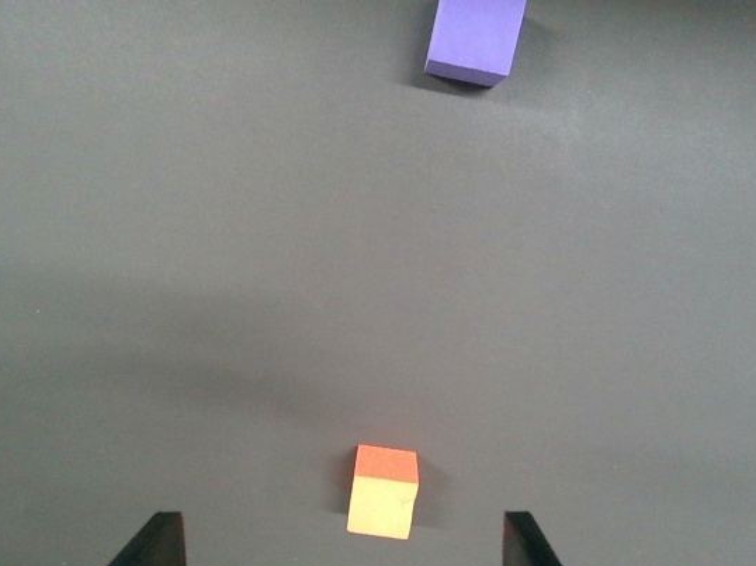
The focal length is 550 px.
distance from camera to the purple block at (474, 41) - 40.4 cm
the orange block at (384, 493) width estimate - 6.3 cm
sensor-to-orange block at (384, 493) distance - 50.9 cm
